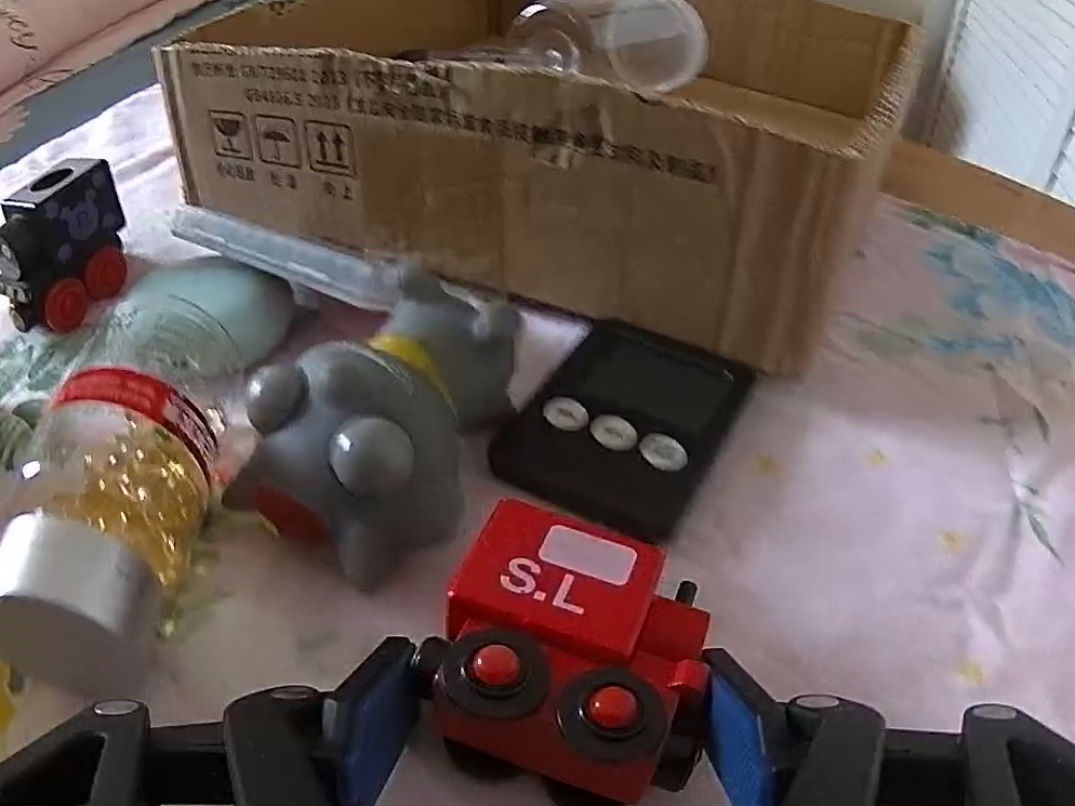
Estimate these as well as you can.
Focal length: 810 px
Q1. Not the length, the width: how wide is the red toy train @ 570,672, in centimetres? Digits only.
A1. 4.6

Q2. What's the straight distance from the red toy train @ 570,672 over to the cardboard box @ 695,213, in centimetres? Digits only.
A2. 13.4

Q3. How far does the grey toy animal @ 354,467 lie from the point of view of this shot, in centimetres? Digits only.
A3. 16.5

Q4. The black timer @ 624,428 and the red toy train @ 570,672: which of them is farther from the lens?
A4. black timer

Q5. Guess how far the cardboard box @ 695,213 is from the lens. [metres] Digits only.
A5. 0.207

